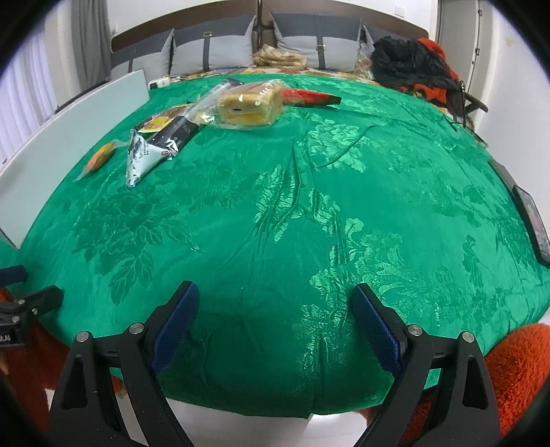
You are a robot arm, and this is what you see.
the long dark pack at (177, 132) distance from viewpoint: 22.8 cm
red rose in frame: 0
